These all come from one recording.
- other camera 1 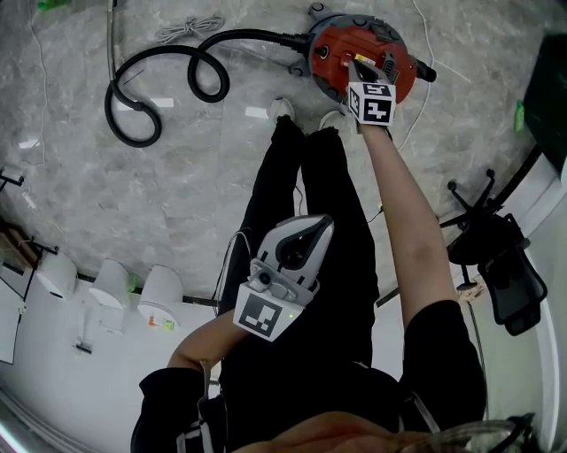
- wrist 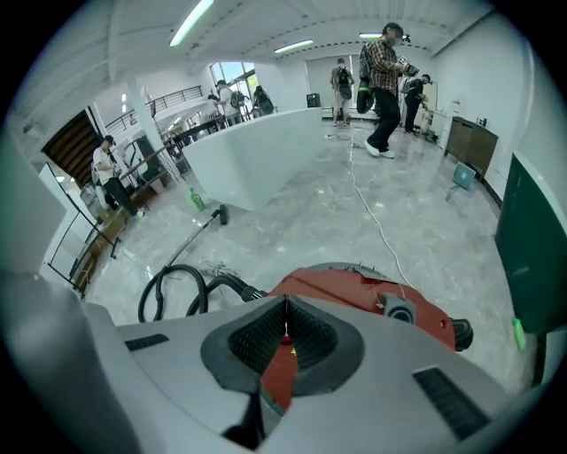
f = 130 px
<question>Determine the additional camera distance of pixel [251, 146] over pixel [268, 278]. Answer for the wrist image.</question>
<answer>11.7 centimetres.</answer>
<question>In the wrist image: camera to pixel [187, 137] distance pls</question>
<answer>245.9 centimetres.</answer>
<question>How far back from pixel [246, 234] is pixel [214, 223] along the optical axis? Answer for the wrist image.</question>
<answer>15.5 centimetres.</answer>
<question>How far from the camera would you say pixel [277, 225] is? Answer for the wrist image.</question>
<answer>89.3 centimetres.</answer>
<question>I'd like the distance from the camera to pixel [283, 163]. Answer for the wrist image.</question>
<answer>110.6 centimetres.</answer>
